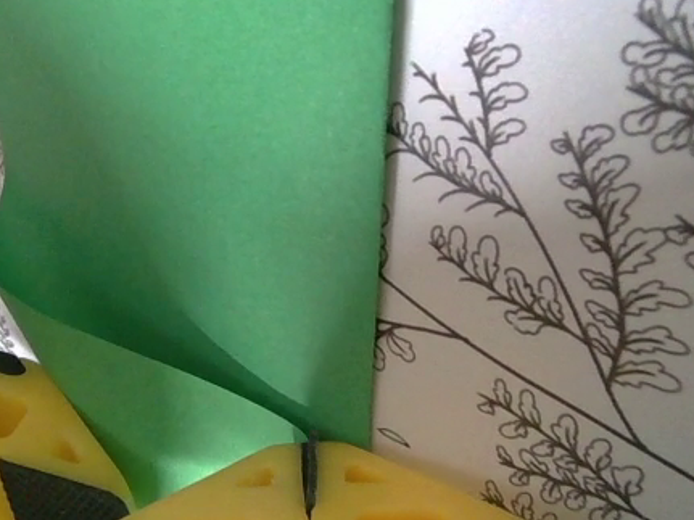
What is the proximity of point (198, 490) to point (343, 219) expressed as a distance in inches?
1.46

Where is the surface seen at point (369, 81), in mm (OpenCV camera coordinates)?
(2, -20, 69)

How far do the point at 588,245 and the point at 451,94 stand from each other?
2.0cm

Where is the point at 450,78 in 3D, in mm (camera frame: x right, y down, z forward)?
(10, -18, 64)

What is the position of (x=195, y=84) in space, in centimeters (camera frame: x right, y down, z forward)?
(-2.1, -2.4, 8.4)

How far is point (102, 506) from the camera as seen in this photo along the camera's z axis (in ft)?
0.335

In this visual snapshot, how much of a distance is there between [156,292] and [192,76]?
0.135 ft

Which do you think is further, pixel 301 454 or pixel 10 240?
pixel 10 240

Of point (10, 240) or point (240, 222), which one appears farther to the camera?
point (10, 240)

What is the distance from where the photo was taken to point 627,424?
2.62 inches

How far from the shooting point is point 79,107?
10.3 cm

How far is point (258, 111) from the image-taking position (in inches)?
3.13

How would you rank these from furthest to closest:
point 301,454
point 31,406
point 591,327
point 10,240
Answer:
point 10,240 > point 31,406 > point 301,454 > point 591,327

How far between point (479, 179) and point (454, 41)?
0.014 metres

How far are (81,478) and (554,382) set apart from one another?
0.076 meters

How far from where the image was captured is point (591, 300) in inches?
2.51

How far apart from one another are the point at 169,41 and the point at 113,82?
0.053 feet

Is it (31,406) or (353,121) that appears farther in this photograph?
(31,406)

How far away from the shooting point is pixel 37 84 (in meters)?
0.108

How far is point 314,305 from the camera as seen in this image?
87 mm

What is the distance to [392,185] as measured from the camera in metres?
0.073

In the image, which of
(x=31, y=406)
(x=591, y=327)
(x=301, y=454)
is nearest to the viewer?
(x=591, y=327)

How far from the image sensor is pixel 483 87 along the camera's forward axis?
0.203ft
